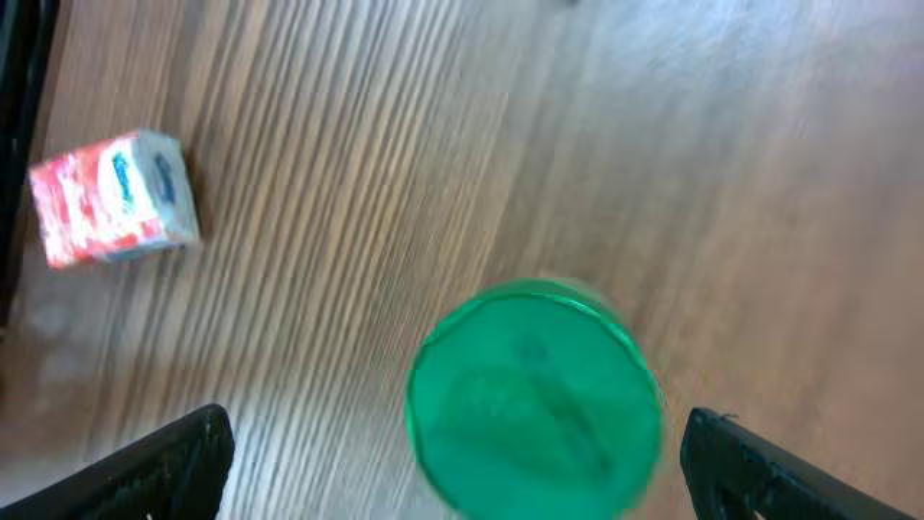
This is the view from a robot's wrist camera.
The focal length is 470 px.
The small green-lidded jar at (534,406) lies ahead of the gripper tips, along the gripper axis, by 10 mm.
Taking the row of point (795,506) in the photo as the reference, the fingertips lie above it.
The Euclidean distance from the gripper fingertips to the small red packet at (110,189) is 209 mm.
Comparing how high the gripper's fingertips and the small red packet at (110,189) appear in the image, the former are lower.
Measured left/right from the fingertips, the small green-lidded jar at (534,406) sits 18 mm to the right.
